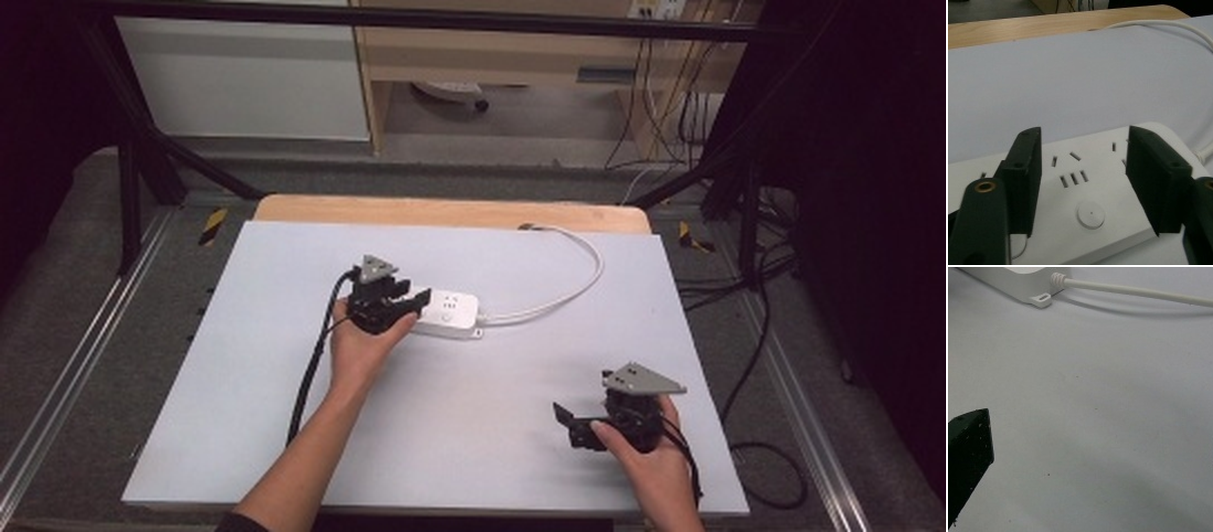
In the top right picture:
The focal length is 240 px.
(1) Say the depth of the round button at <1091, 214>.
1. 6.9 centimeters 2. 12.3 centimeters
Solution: 2
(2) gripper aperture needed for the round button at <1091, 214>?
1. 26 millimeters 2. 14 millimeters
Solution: 2
